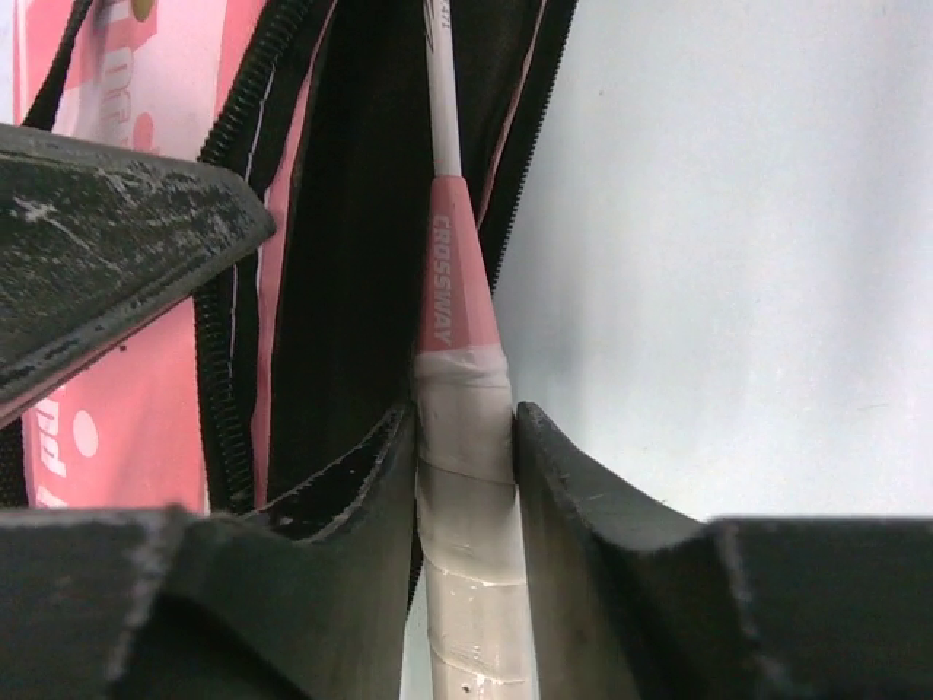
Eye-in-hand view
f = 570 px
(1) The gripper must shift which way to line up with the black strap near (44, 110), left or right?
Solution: left
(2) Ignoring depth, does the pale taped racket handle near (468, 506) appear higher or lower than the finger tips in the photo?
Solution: lower
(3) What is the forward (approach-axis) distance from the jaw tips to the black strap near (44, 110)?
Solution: 9.0 cm
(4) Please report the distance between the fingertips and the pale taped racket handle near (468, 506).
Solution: 3.0 cm
